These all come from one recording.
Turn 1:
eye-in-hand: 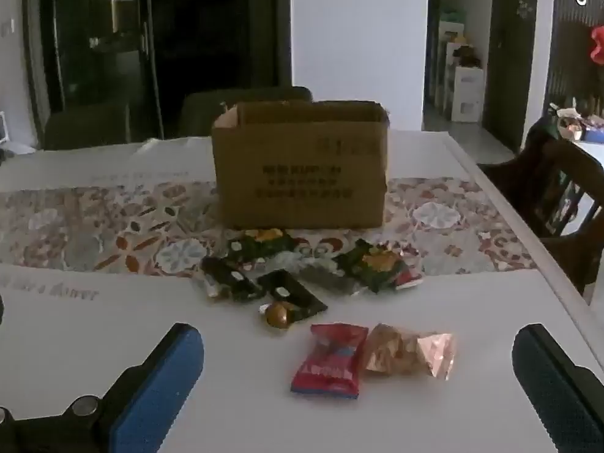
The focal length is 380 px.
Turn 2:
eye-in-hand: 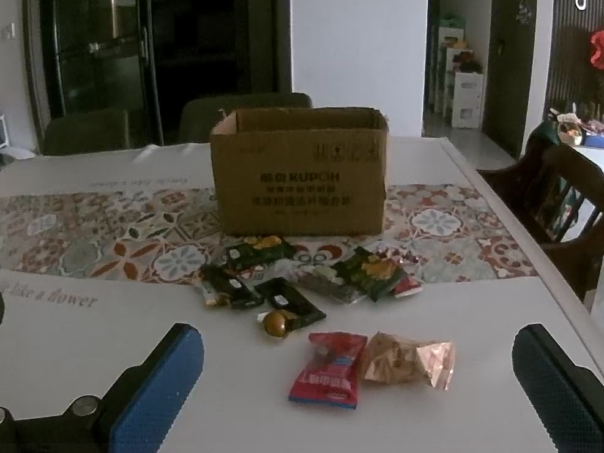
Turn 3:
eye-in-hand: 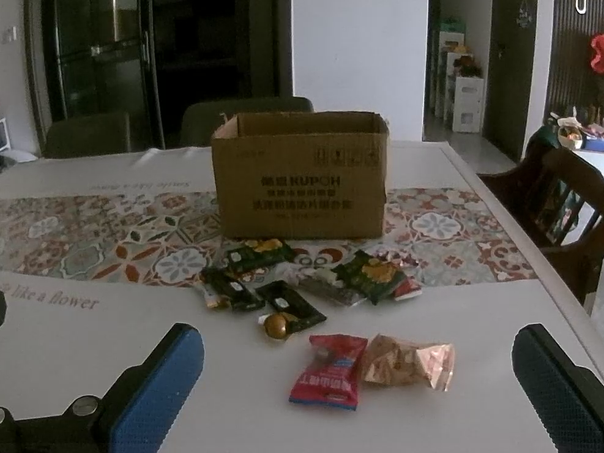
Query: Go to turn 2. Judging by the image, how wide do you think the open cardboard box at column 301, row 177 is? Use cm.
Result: 22.7 cm
